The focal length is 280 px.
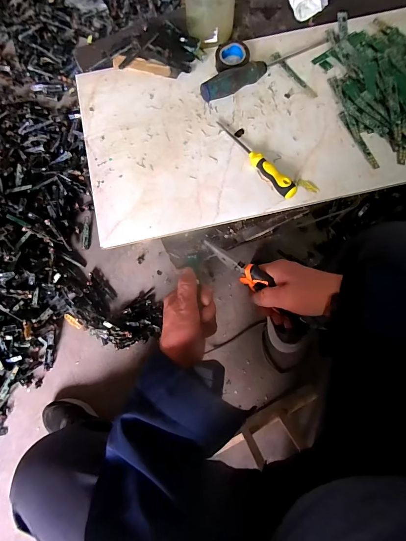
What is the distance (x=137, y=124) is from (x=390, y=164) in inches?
14.45

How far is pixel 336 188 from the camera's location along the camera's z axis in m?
0.39

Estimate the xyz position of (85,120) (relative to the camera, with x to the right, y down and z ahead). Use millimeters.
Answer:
(-173, -222, 417)

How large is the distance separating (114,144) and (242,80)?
20.8 cm

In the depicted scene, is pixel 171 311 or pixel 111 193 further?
pixel 111 193

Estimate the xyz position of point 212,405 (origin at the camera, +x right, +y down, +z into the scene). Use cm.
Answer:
(0.9, 13.4, 27.8)

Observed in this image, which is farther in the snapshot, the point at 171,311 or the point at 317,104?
the point at 317,104

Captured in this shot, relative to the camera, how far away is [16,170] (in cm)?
78.8

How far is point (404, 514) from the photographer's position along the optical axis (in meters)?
0.26

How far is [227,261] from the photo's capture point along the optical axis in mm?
377

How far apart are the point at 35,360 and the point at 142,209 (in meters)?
0.61

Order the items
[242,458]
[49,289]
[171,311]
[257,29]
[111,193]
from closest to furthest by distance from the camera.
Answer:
[171,311], [111,193], [257,29], [242,458], [49,289]

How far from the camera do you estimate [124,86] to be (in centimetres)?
43.1

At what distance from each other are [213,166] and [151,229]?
126 mm

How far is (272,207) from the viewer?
1.275 feet

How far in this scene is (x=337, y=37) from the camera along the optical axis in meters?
0.44

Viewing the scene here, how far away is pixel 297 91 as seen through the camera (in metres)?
0.42

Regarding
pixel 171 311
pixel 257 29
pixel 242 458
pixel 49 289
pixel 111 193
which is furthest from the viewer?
pixel 49 289

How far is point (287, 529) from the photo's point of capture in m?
0.29

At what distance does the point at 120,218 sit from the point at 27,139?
71.0 centimetres

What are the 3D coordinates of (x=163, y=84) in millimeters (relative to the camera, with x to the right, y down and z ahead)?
(-60, -283, 428)

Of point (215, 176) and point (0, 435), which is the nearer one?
point (215, 176)

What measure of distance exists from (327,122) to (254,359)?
0.56m
